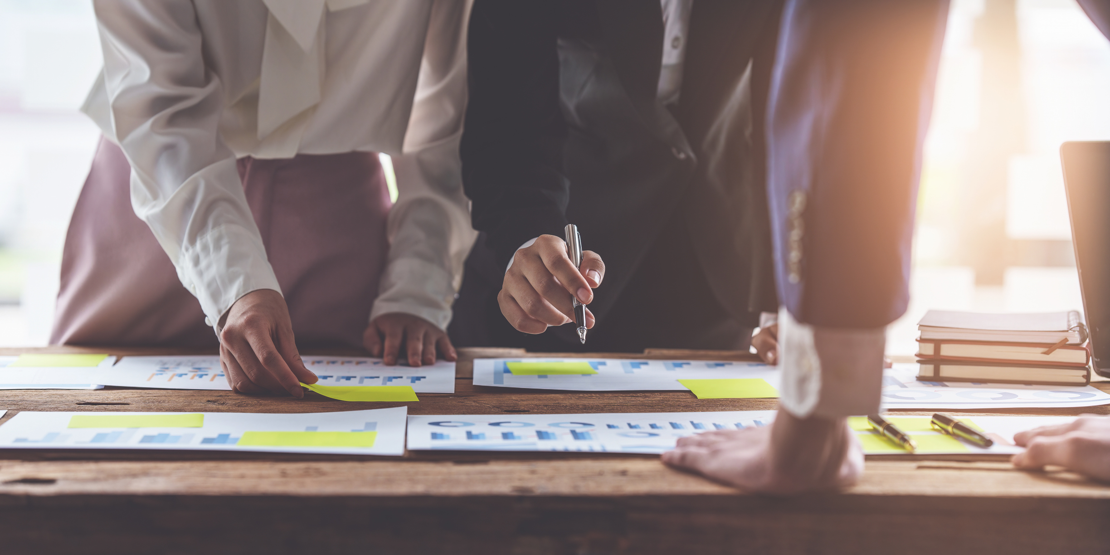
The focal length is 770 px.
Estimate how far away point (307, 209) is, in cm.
101.1
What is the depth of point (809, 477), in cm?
51.7
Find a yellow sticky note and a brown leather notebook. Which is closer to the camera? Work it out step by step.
Yellow sticky note: pixel (309, 440), depth ≈ 60.4 cm
Brown leather notebook: pixel (1004, 353), depth ≈ 84.2 cm
Comparison: 60.4 < 84.2
Answer: yellow sticky note
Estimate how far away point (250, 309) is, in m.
0.758
